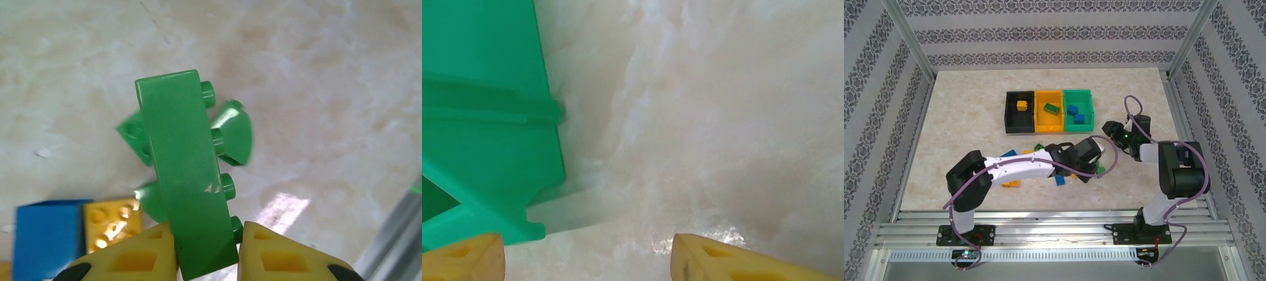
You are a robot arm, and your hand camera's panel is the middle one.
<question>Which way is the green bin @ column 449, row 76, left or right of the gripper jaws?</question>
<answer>The green bin @ column 449, row 76? left.</answer>
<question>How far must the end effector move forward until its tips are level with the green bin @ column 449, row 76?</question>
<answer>Something like 2.5 inches.</answer>
